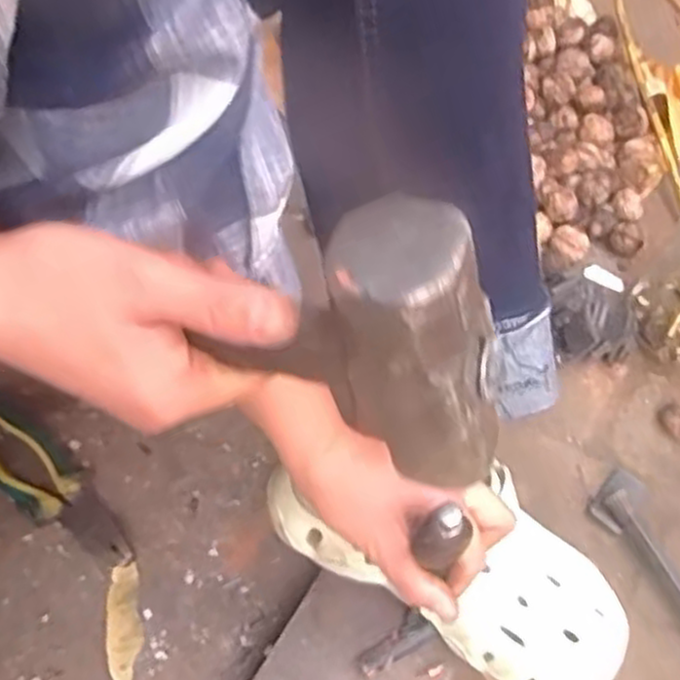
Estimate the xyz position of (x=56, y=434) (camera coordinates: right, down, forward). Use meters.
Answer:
(-0.230, 0.078, 0.653)

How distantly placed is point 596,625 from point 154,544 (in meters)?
0.338

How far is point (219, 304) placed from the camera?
272 mm

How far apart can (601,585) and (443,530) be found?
0.685 ft

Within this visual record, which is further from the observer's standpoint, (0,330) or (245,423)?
(245,423)

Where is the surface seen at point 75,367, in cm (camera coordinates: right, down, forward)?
(-9.4, 1.0, 28.7)

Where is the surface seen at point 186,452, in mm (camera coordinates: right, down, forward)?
(-127, 94, 657)

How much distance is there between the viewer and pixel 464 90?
358 millimetres

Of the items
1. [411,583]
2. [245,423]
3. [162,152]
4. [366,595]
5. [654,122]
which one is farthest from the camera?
[654,122]

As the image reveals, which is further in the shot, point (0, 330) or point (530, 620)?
point (530, 620)

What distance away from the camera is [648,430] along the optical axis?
69.5 cm

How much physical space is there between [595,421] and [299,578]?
0.303 m

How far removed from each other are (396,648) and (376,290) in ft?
1.219

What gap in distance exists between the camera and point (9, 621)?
58.2cm

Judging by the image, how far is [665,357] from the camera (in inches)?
27.88

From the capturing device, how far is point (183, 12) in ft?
0.998

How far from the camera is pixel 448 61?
34.8 centimetres

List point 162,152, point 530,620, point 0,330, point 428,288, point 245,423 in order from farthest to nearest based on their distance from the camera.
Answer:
point 245,423, point 530,620, point 162,152, point 0,330, point 428,288

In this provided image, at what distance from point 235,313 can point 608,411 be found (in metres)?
0.526

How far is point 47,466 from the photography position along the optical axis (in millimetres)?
628

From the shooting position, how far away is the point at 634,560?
2.033 ft

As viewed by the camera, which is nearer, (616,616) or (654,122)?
(616,616)

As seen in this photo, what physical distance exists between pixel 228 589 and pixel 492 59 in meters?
0.431
